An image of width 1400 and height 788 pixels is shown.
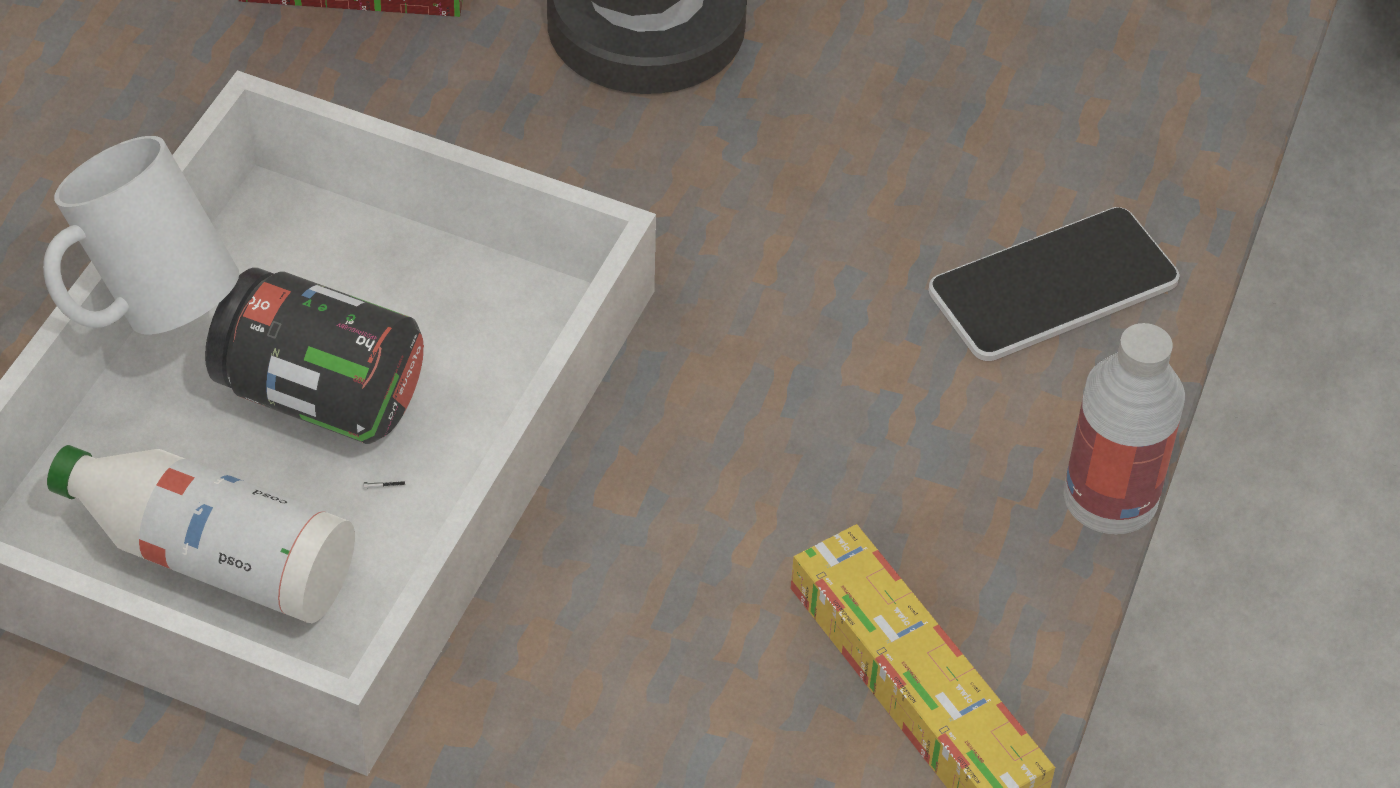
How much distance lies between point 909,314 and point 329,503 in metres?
0.396

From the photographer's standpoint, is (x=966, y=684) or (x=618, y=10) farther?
(x=618, y=10)

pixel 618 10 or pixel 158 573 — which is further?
pixel 618 10

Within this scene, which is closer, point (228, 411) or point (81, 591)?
point (81, 591)

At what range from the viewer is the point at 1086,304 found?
185.0cm

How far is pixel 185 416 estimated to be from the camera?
1.780 meters

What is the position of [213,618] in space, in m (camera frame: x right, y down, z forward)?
(-0.287, 0.133, 1.686)

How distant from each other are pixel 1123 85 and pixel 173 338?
2.218 feet

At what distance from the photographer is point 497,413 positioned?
5.866 feet

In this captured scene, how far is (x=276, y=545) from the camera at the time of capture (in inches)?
64.80

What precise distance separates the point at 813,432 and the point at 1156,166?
33.4cm

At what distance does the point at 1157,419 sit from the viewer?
166.5 cm

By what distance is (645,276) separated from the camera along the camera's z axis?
71.86 inches

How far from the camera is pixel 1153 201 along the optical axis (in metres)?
1.919

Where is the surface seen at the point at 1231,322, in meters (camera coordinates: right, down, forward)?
(0.511, -0.069, 2.747)

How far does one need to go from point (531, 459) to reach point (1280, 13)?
0.679 metres

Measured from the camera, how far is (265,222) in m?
1.882

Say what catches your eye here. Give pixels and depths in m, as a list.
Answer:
- phone (1053, 283): 1.861 m
- bottle (212, 527): 1.655 m
